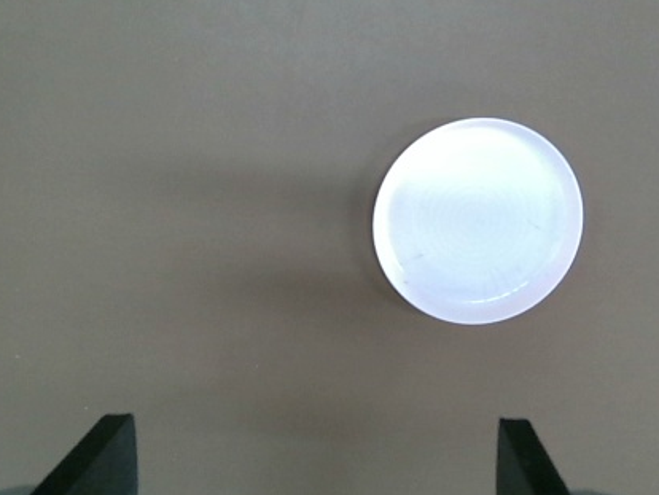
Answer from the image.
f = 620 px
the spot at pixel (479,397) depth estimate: 0.598 meters.
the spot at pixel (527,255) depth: 0.553 meters.
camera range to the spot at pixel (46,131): 0.535 meters.
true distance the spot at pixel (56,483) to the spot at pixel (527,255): 0.489 meters.
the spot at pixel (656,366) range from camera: 0.588 meters.
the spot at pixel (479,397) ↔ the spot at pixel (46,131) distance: 0.463 meters.
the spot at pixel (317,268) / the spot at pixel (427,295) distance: 0.102 meters.
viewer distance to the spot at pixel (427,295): 0.558 meters.
